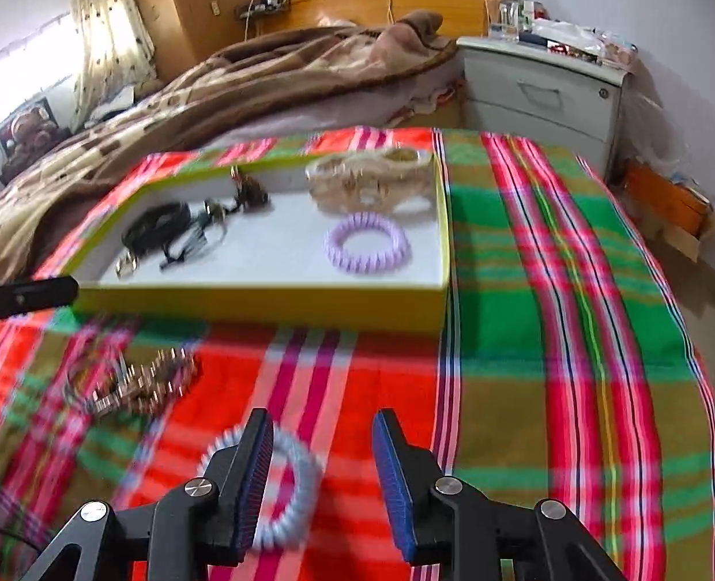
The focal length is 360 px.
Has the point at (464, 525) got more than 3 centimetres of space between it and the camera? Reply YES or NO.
YES
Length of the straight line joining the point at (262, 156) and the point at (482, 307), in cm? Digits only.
28.5
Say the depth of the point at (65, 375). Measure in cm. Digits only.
17.3
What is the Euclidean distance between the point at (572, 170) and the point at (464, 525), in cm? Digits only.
34.5
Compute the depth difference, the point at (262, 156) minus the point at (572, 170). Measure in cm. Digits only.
6.3
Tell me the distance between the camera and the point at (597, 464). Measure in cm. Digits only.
11.5
